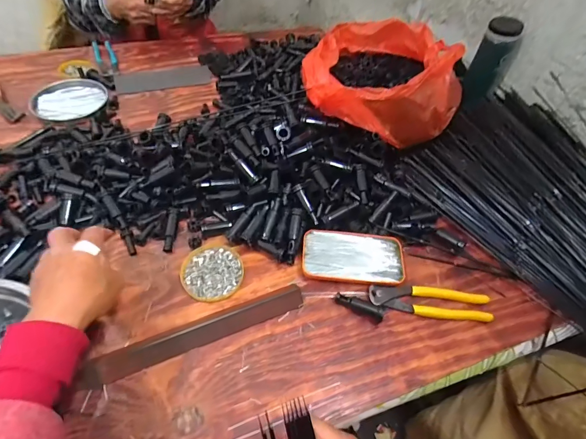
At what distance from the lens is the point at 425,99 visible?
0.57 metres

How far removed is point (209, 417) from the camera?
38.0cm

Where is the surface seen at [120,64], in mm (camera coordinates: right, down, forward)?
(-397, -357, 798)

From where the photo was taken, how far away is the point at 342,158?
0.58 metres

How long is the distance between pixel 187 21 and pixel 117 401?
1.09 m

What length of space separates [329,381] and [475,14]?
0.83 meters

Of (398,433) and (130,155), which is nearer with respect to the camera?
(130,155)

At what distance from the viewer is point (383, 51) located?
0.71 metres

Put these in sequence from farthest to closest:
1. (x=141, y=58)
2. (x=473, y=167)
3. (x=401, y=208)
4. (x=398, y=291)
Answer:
(x=141, y=58) → (x=473, y=167) → (x=401, y=208) → (x=398, y=291)

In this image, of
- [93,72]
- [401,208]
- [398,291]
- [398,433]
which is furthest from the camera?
[398,433]

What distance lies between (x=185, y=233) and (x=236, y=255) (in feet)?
0.29

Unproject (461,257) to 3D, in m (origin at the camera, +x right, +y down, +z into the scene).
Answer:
(0.260, 0.058, 0.533)

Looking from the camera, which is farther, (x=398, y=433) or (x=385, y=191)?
(x=398, y=433)

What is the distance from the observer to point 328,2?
4.514 feet

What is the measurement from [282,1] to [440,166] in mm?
1517

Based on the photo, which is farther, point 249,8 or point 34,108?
point 249,8

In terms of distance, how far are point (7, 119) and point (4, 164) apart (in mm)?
136

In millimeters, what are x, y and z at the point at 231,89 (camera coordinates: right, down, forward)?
(-133, -279, 745)

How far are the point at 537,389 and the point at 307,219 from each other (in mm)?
499

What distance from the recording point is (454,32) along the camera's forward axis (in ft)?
2.81

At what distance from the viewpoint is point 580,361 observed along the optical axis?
1.823 ft

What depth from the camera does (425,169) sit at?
24.18 inches

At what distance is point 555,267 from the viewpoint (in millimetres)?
514
